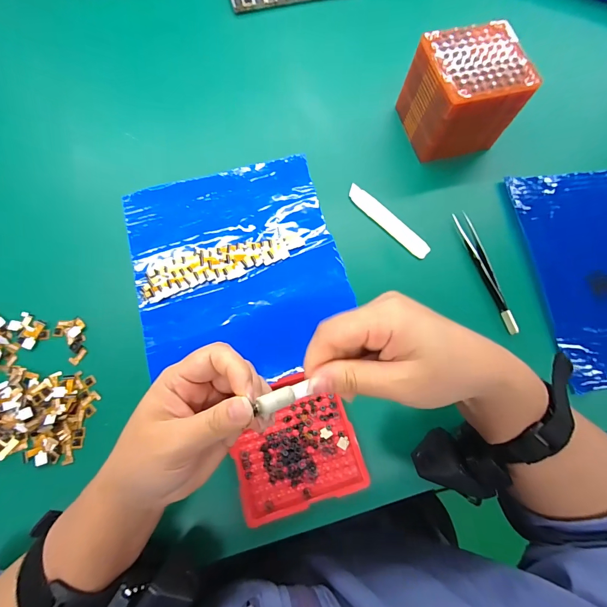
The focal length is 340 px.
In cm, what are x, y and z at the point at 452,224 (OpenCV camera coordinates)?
(15.2, -8.1, 34.4)

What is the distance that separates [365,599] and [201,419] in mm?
171

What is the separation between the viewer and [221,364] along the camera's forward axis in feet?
0.636

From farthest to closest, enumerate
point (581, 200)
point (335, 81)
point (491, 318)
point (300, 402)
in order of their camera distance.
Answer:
1. point (335, 81)
2. point (581, 200)
3. point (491, 318)
4. point (300, 402)

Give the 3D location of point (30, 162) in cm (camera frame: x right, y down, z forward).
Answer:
(-30.5, -15.7, 37.5)

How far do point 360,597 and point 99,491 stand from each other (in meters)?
0.184

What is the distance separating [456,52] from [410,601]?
1.455ft

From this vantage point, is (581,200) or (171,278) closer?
(171,278)

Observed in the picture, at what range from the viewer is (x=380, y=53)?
1.350 ft

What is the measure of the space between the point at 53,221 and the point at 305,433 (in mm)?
350

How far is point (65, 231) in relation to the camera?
36.6 cm

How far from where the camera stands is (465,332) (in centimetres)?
20.1

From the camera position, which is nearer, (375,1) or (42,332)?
(42,332)

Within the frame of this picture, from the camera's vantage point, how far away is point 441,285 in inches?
12.93

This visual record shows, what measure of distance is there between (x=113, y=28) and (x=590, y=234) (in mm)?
601

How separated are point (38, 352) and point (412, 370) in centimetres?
31.8

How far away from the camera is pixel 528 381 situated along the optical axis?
0.671 ft

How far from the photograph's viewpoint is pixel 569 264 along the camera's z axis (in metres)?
0.334

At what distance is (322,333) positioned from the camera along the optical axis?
7.65 inches

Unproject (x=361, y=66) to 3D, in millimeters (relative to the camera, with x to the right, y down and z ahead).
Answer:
(71, -288, 409)

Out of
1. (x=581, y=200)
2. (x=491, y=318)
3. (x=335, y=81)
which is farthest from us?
(x=335, y=81)

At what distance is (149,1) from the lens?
0.429 meters
